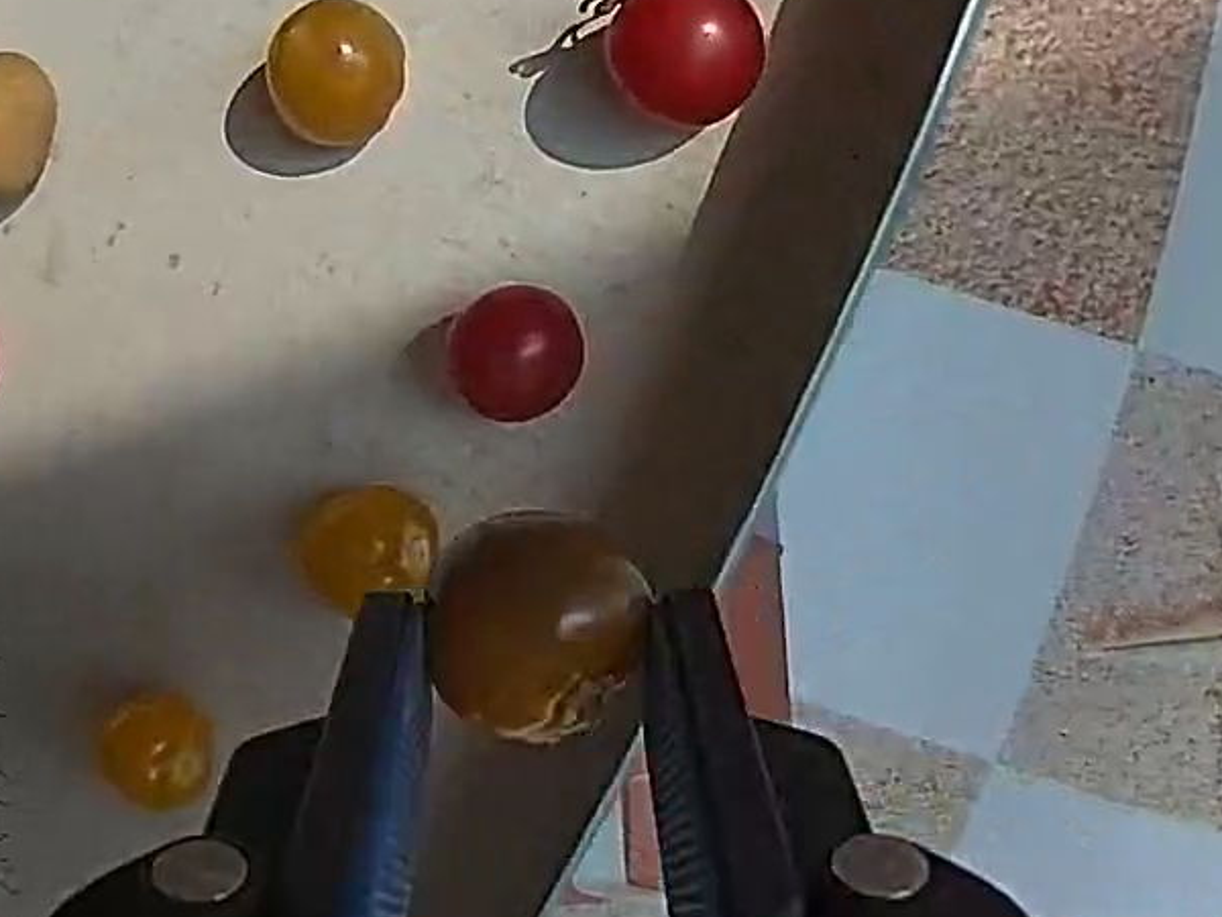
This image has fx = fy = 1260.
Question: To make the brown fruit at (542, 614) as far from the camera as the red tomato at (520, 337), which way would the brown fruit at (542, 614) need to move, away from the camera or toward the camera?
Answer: away from the camera

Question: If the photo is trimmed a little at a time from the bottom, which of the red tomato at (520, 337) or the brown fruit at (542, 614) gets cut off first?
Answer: the brown fruit

